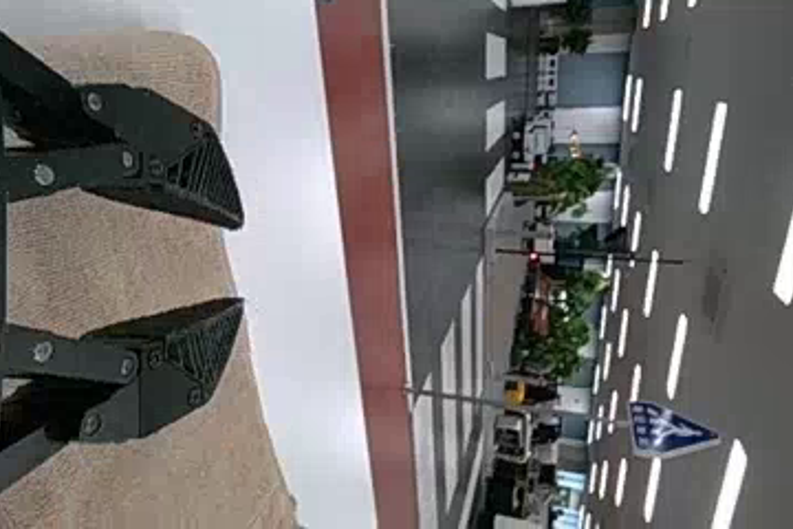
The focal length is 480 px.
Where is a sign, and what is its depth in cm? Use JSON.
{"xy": [668, 435], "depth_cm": 285.6}
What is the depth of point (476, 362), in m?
6.651
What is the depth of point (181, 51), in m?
0.253
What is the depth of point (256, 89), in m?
0.352
